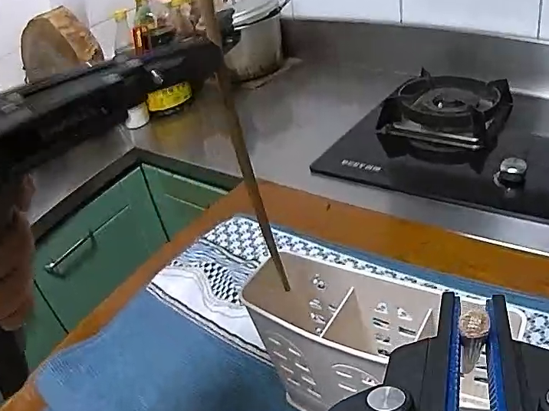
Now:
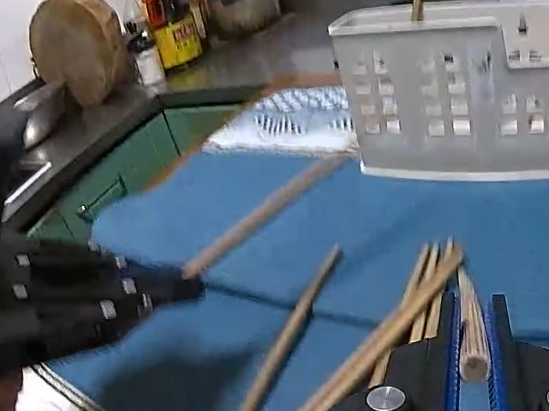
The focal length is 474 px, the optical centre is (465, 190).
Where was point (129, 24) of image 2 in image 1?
[117, 56]
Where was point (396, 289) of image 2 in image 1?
out of view
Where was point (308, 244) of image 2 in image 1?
out of view
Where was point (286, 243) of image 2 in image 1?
out of view
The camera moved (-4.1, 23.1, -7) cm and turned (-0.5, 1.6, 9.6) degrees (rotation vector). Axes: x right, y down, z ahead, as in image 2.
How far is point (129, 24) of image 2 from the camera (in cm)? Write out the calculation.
Match in image 1: (117, 56)
Lens distortion: too large to triangulate
Depth by eye ≈ 87.3 cm
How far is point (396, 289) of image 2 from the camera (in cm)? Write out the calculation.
Match in image 1: out of view, so can't triangulate
Depth by eye ≈ 31.9 cm
